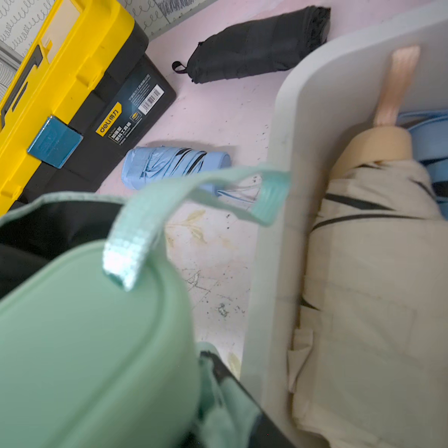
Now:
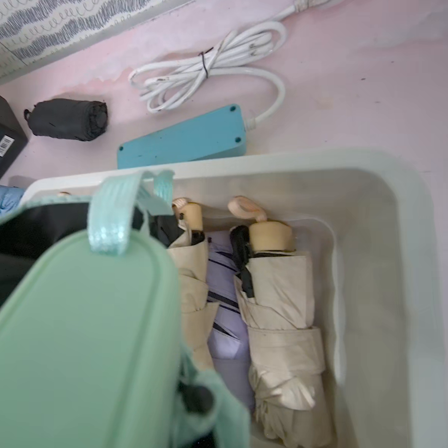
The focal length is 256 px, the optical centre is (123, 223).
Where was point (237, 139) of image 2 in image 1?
out of view
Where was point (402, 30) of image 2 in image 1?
out of view
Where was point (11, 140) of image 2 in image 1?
[161, 93]
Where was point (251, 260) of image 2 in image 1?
out of view
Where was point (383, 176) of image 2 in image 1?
out of view
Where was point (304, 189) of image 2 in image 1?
out of view
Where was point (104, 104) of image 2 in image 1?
[328, 10]
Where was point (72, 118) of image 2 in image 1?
[276, 33]
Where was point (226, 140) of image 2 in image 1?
out of view
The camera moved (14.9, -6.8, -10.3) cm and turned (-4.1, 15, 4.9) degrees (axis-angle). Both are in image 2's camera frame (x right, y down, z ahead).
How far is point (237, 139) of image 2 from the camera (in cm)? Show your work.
Match in image 1: out of view, so can't triangulate
Depth by eye ~ 28.3 cm
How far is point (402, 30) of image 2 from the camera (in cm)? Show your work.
Match in image 1: out of view, so can't triangulate
Depth by eye ~ 24.7 cm
